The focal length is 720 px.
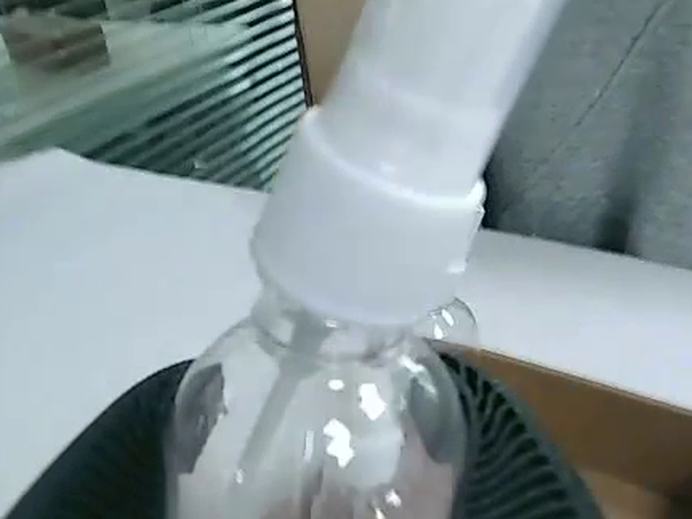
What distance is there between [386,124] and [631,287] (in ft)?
1.43

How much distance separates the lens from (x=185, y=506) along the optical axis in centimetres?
9.8

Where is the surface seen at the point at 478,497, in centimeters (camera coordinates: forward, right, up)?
(9.4, 1.7, -3.1)

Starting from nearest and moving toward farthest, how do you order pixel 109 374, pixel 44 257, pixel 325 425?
pixel 325 425
pixel 109 374
pixel 44 257

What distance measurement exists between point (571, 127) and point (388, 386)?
1.481 feet

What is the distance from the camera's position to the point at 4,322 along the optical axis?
0.52m

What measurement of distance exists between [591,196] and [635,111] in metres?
0.07

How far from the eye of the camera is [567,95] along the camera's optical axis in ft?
1.63

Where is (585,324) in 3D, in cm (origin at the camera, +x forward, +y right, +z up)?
(44.4, 14.8, -4.0)

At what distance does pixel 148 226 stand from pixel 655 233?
397 mm

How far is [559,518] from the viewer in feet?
0.28

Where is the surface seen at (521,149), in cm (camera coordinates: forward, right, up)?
(53.5, 13.0, 8.1)

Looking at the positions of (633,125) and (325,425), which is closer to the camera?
(325,425)

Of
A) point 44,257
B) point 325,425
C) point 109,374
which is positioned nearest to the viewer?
point 325,425

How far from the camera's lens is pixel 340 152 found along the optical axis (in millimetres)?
79

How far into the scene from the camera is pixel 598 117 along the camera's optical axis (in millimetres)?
493

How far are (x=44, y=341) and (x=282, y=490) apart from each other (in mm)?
443

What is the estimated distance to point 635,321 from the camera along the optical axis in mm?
441

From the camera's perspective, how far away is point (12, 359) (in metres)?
0.48

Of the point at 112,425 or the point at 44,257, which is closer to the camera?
the point at 112,425

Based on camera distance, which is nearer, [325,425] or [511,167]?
[325,425]

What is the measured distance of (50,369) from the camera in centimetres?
46.6

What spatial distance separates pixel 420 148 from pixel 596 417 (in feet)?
0.96
